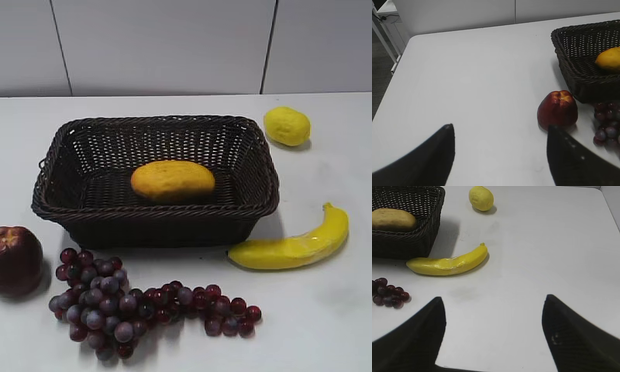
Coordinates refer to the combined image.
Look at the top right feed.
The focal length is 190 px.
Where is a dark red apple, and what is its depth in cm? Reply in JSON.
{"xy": [557, 109], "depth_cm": 34.8}
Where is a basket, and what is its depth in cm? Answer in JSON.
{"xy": [571, 75], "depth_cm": 37.1}
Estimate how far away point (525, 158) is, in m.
0.358
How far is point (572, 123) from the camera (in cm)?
36.3
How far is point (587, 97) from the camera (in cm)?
40.8
